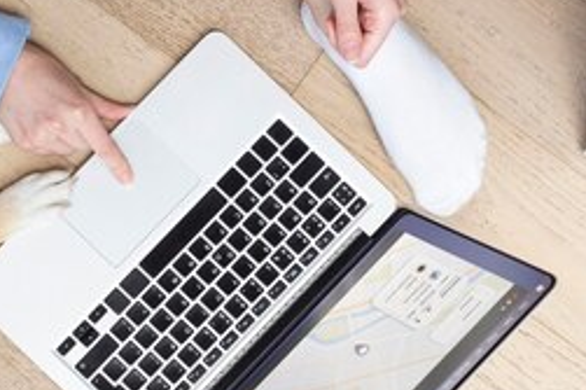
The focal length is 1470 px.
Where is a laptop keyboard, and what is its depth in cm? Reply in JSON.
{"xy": [211, 279], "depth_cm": 124.7}
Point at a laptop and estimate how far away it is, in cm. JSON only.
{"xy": [248, 304], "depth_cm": 124.4}
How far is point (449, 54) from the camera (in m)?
1.296
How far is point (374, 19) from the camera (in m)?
1.221
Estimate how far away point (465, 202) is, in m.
1.286
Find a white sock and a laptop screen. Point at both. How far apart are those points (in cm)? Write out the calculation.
White sock: at (419, 115), depth ≈ 125.3 cm
Laptop screen: at (353, 379), depth ≈ 123.0 cm
Difference in the image plane ≈ 23.2 cm
Depth difference = 125.3 - 123.0 = 2.3 cm
Total distance = sqrt(difference in the image plane^2 + depth difference^2) = sqrt(23.2^2 + 2.3^2) = 23.3 cm
